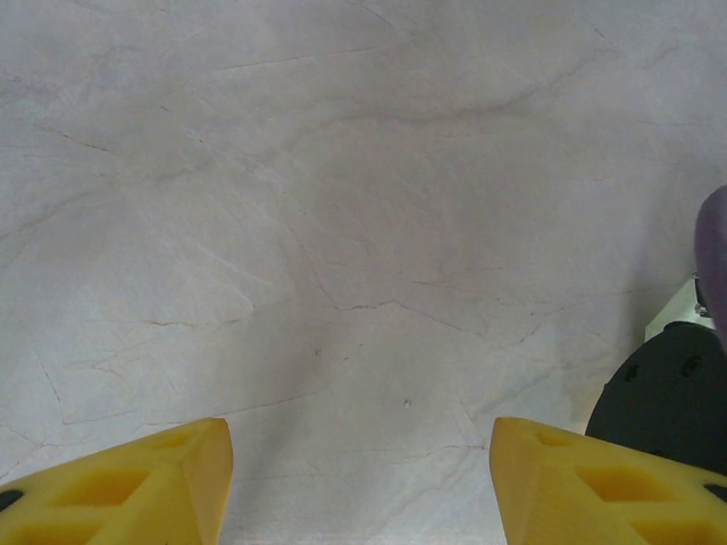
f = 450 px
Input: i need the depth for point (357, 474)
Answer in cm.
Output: 25.0 cm
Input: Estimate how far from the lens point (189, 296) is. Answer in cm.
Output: 24.5 cm
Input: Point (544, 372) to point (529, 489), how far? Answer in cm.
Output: 22.6 cm
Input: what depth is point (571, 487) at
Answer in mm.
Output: 66 mm
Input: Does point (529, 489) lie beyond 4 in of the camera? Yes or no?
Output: no
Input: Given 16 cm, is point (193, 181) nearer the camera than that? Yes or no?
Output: no
